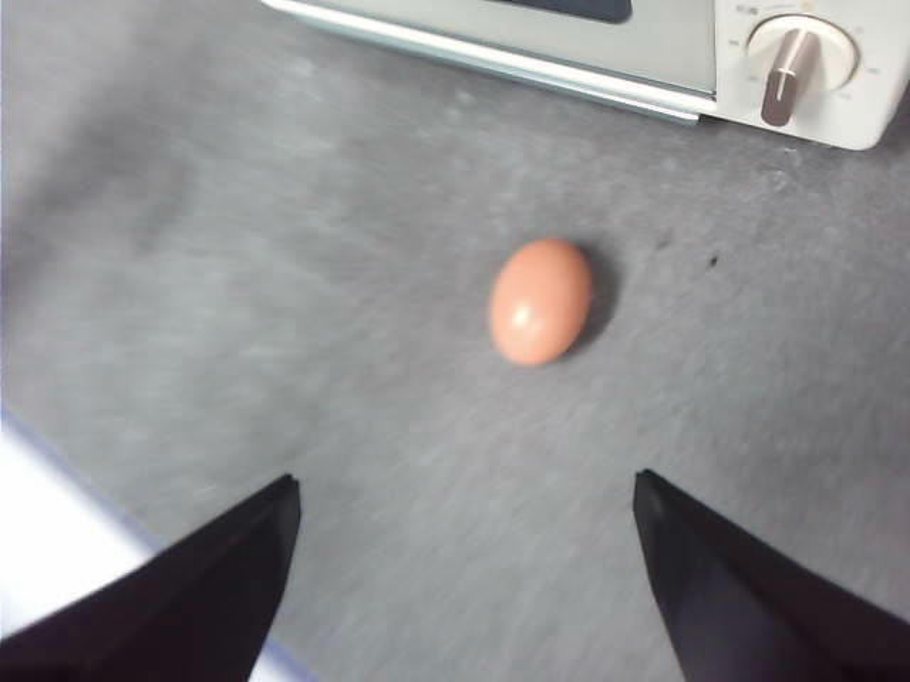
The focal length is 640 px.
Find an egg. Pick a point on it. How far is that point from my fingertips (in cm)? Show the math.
Where the fingertips would meet: pixel (471, 492), depth ≈ 12.3 cm
Egg: pixel (541, 301), depth ≈ 27.8 cm
Ahead = object depth - fingertip depth = 27.8 - 12.3 = 15.5 cm
Right of the fingertips ≈ 3.1 cm
Down from the fingertips ≈ -4.6 cm
Distance = √(ahead² + right² + down²) = √(15.5² + 3.1² + (-4.6)²) = 16.5 cm
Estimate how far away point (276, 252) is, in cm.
38.3
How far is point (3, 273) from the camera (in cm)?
46.3
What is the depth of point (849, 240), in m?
0.277
